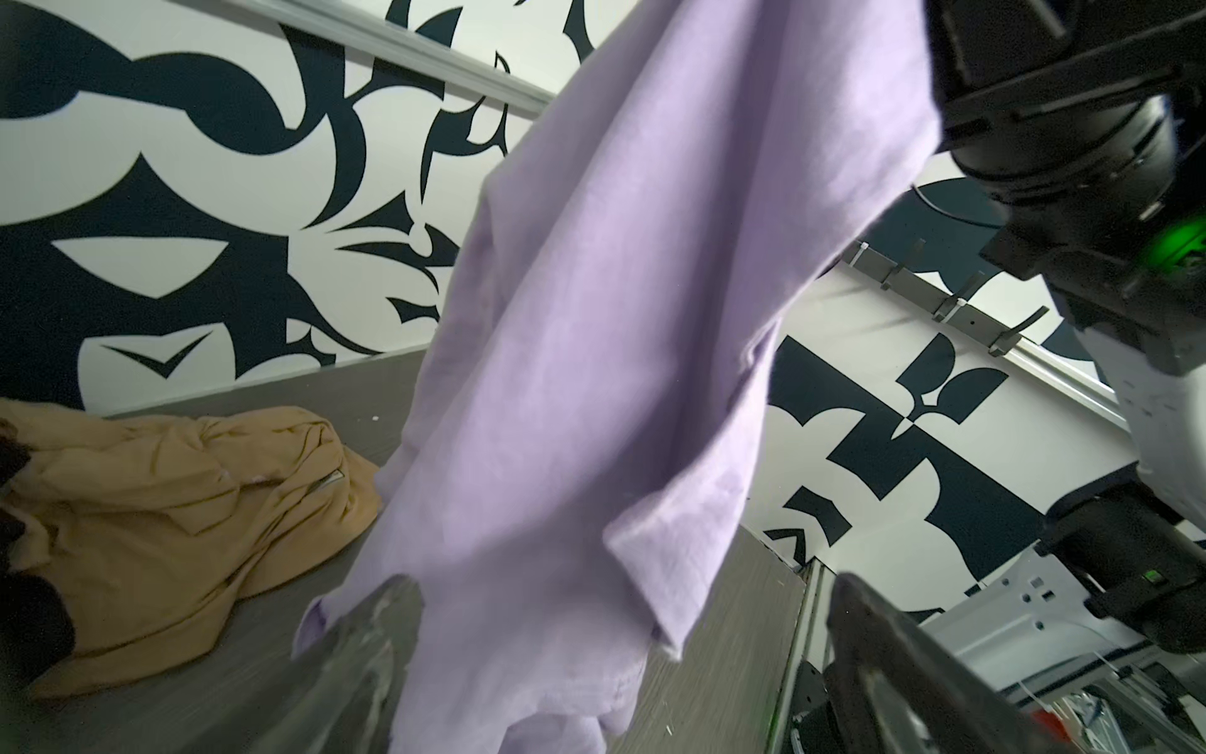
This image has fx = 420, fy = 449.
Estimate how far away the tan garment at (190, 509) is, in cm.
35.9
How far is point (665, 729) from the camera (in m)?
0.444
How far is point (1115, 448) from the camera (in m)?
0.548
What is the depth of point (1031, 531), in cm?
60.8
